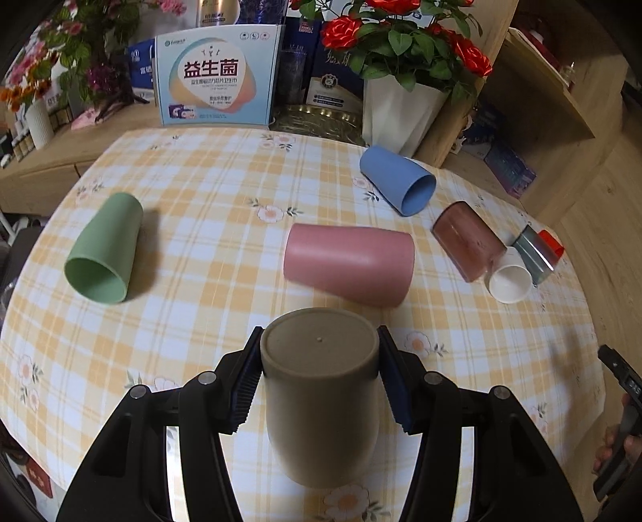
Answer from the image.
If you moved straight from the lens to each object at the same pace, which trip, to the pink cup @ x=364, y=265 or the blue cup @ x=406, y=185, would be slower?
the blue cup
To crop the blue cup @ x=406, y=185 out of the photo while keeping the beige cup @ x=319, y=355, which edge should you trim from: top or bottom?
top
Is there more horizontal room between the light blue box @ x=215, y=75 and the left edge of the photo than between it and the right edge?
no
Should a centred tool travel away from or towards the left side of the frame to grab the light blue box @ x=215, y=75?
towards
